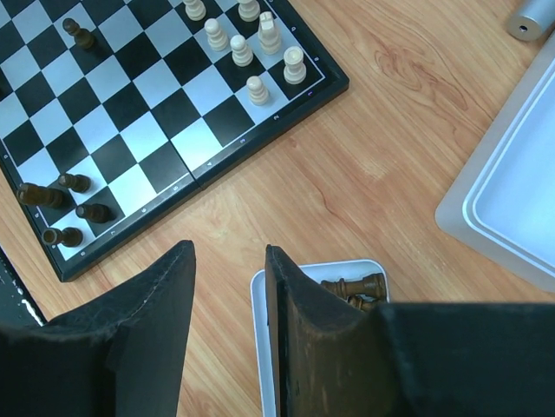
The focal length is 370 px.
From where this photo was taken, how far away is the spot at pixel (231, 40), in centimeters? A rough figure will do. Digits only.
30
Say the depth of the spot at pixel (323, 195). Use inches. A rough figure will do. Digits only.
12
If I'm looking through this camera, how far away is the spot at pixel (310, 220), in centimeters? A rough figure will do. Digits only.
30
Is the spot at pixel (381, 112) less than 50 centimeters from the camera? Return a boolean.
True
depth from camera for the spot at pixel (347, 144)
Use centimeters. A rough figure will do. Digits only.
30
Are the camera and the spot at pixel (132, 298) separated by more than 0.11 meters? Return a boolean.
False
